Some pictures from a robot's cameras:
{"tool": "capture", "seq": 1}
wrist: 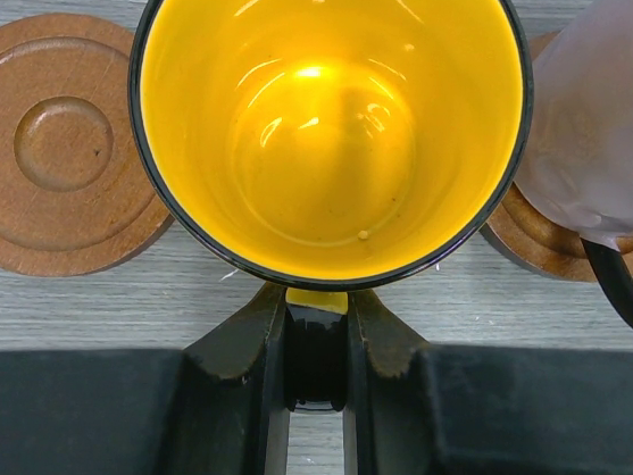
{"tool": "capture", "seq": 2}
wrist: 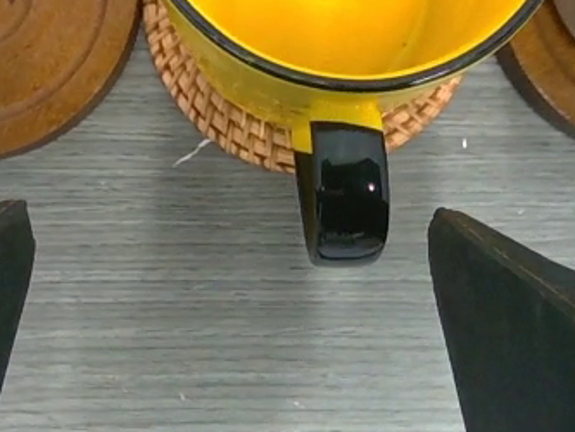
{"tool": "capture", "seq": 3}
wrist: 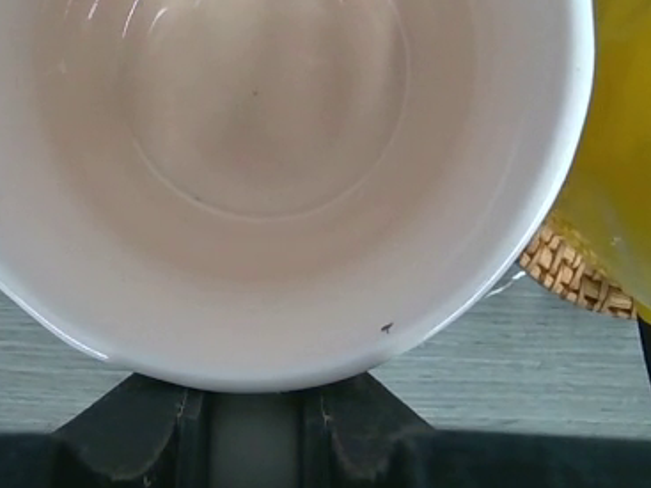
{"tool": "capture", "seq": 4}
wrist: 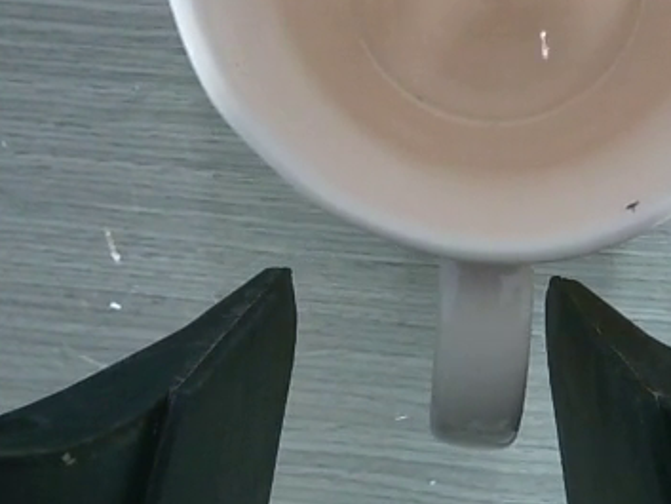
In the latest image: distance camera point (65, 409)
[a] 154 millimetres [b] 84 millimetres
[b] 84 millimetres
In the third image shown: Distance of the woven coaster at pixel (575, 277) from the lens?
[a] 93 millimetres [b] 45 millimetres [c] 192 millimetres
[c] 192 millimetres
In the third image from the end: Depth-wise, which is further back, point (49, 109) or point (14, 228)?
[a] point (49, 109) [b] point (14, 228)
[a] point (49, 109)
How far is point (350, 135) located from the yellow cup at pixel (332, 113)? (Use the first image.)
10 millimetres.
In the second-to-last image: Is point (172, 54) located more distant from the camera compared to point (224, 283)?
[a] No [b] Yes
[b] Yes
